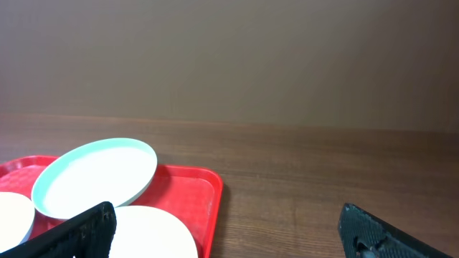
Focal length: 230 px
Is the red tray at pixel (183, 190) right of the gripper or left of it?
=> left
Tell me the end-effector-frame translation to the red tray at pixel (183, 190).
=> 73mm left; 180mm down; 232mm forward
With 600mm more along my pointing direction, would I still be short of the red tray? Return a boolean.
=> false
